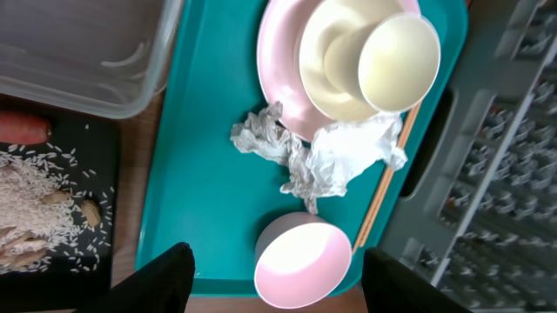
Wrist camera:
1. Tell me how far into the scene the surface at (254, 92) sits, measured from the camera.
about 28.7 centimeters
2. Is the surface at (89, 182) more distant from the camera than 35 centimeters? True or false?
false
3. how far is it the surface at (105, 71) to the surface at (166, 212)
about 14.9 centimeters
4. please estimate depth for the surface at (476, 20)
about 32.2 centimeters
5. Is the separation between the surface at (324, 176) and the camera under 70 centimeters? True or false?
true
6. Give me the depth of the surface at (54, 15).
about 22.0 centimeters
